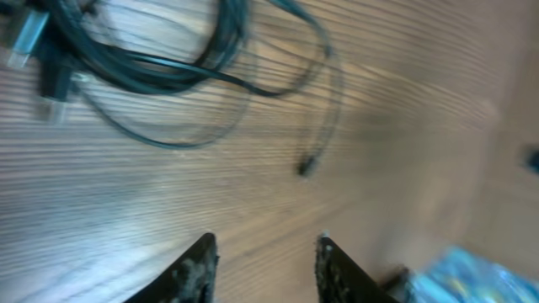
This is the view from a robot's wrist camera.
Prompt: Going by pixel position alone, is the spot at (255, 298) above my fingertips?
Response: no

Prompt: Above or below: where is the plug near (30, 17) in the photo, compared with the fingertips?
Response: above

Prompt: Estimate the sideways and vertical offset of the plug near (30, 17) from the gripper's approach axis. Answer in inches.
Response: left: 4.4 in, then up: 2.9 in

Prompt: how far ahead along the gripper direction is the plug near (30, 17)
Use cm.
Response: 7.1 cm

